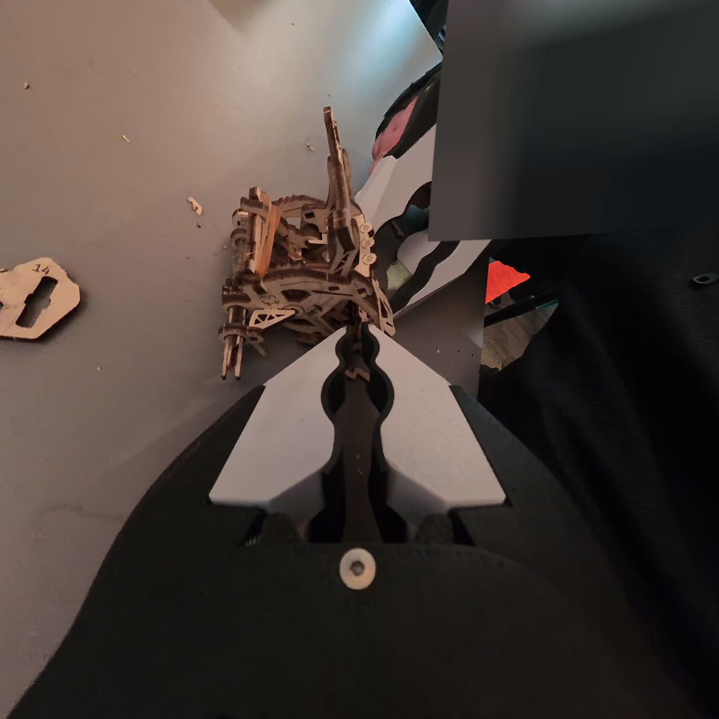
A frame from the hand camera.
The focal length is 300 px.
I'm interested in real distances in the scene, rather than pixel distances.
point x=109, y=216 / point x=323, y=492 distance - 13.5 centimetres
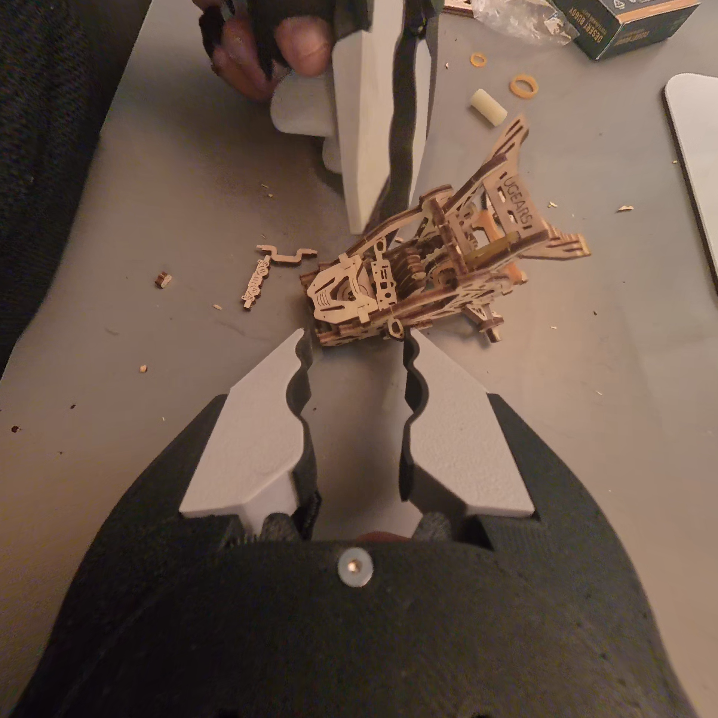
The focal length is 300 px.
point x=315, y=112 / point x=610, y=160 distance - 21.9 centimetres
